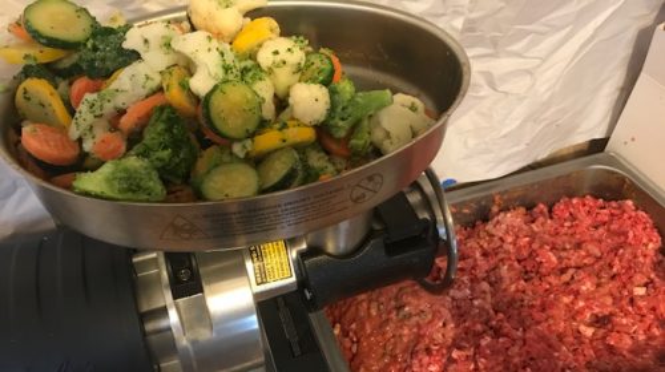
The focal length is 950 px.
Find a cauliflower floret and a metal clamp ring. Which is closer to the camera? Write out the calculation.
Cauliflower floret: at (112, 101), depth ≈ 59.8 cm
Metal clamp ring: at (448, 241), depth ≈ 75.4 cm
Comparison: 59.8 < 75.4
Closer to the camera: cauliflower floret
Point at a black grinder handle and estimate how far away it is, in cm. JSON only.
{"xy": [374, 257], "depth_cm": 73.2}
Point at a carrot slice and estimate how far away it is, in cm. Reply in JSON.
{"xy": [49, 144], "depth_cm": 59.4}
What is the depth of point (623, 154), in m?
1.030
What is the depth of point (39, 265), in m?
0.679
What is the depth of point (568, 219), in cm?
101.4
